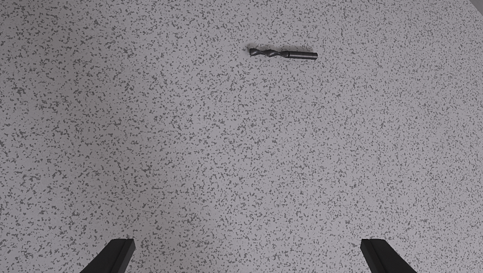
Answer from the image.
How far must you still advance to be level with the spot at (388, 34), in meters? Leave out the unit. 0.264
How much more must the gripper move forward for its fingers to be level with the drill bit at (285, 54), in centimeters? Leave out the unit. 20.8
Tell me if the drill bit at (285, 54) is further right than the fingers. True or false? true
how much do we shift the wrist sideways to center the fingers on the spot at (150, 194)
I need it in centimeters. left: 7.6
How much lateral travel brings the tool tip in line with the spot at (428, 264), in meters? right: 0.191
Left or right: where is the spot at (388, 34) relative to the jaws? right
